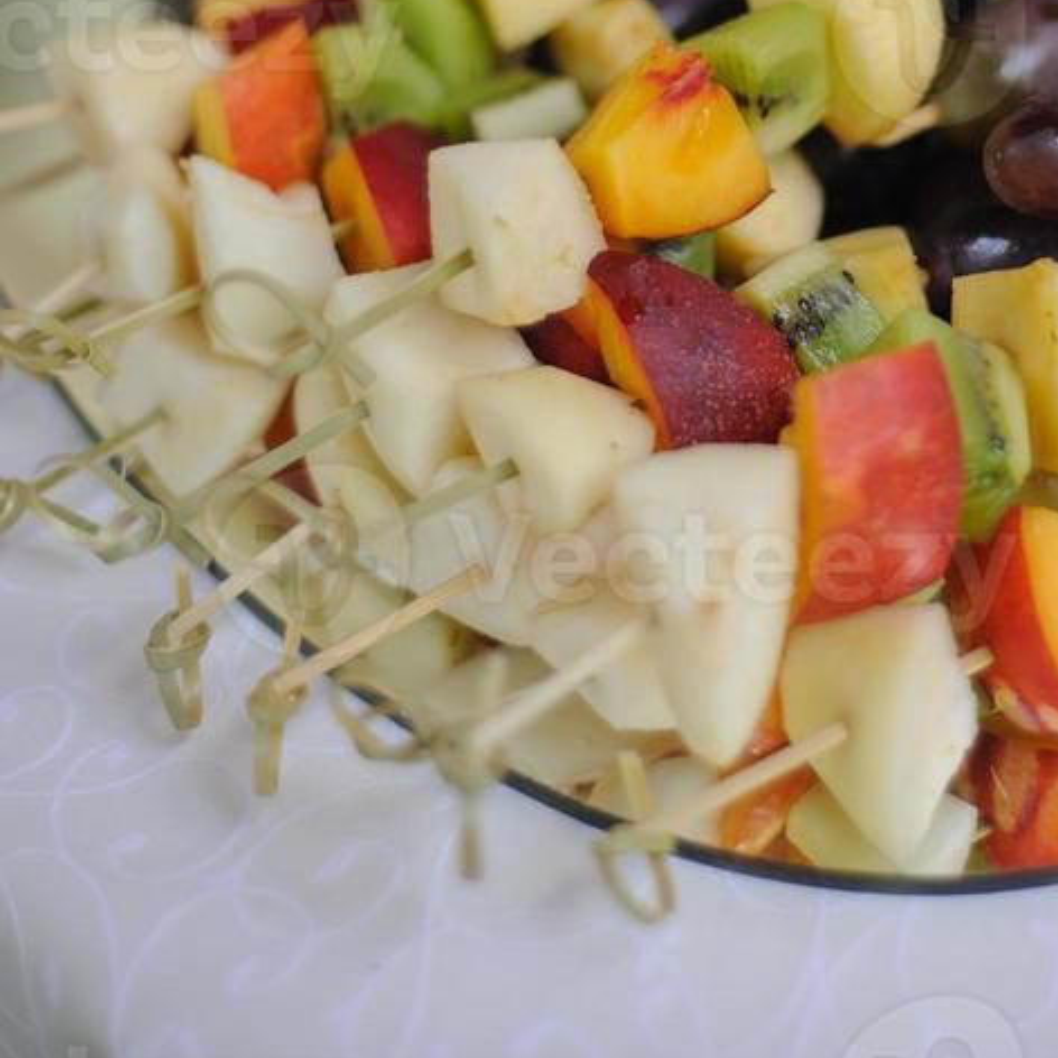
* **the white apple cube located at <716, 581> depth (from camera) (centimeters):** 42.3
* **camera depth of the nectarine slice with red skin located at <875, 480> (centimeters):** 42.8
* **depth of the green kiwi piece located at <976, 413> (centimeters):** 43.9
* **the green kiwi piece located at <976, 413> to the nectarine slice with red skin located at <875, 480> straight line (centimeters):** 1.9
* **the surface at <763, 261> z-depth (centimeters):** 47.6
